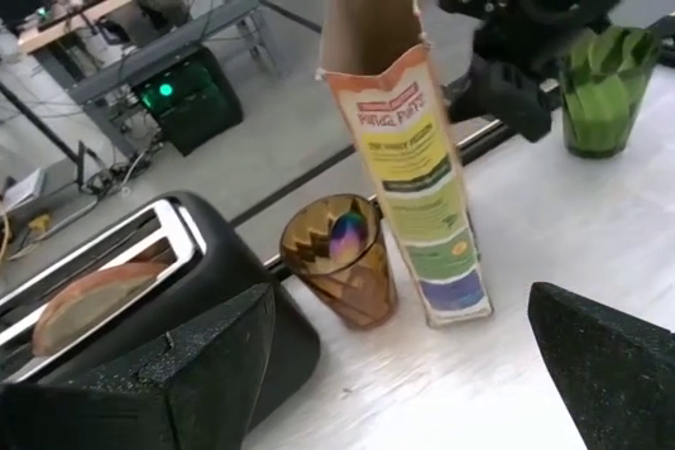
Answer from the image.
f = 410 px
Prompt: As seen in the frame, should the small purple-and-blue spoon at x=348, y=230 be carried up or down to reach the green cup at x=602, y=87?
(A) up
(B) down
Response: A

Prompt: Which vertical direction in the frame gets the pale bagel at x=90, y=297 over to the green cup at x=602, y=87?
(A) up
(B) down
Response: A

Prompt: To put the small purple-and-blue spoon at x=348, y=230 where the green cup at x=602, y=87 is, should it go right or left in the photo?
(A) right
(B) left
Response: A

